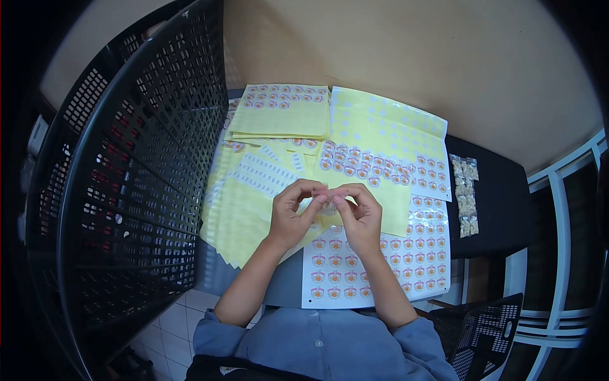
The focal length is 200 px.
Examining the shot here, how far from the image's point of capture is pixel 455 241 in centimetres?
121.0

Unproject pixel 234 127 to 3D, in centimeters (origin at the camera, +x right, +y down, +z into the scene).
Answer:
(-17.6, -15.9, 37.9)

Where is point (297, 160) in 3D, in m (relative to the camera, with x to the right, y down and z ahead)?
(-0.035, -0.079, 0.381)

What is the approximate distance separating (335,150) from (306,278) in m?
0.254

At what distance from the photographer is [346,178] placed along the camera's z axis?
0.380 m

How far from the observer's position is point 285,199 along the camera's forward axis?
10.06 inches

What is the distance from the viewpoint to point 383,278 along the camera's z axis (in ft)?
0.888

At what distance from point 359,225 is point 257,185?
21.1cm

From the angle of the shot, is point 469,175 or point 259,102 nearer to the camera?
point 259,102

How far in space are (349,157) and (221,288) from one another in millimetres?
366

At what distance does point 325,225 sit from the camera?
1.155ft

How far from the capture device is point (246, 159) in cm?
37.7

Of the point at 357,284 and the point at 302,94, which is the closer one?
the point at 357,284

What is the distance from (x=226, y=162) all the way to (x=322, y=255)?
10.50 inches

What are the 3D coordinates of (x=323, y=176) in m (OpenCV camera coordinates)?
(0.017, -0.046, 0.378)

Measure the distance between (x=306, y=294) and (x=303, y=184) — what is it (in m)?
0.196

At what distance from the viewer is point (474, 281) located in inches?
41.71

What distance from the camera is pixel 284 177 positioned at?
1.221ft

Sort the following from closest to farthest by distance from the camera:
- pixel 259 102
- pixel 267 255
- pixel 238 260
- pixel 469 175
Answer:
pixel 267 255
pixel 238 260
pixel 259 102
pixel 469 175

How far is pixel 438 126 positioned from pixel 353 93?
0.244 meters

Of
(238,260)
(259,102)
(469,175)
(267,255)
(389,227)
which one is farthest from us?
(469,175)

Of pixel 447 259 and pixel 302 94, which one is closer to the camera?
pixel 447 259

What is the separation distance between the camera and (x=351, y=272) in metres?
0.333
